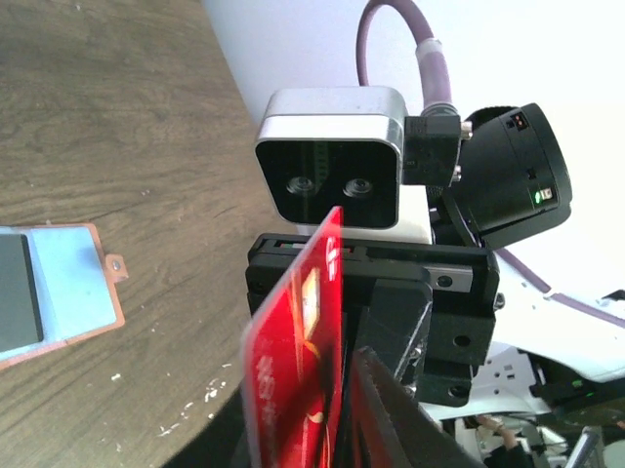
Operator: Figure out whether pixel (145, 323) or pixel (551, 312) is nearer the camera. Tell me briefly.
Robot: Pixel (551, 312), I think.
Operator: Compute the depth of pixel (422, 293) in camera coordinates. Tell me briefly.
Robot: Close to 12.8 cm.
Operator: I want to know how far pixel (233, 277) is from the camera. Answer in a sentence.
Robot: The camera is 54.8 cm from pixel (233, 277).
Operator: Guess how far pixel (467, 30) is from the lens. Answer in a sentence.
Robot: It's about 63.9 cm away.
Operator: Pixel (432, 386) — depth? Tell me briefly.
Robot: 16.5 cm or so.
Operator: Depth of pixel (180, 234) from the viewer? Answer in a sentence.
Robot: The camera is 47.9 cm from pixel (180, 234).
Operator: Estimate how far pixel (551, 312) lies from pixel (432, 386) in the physical scene. Tell me briefly.
Robot: About 17.7 cm.
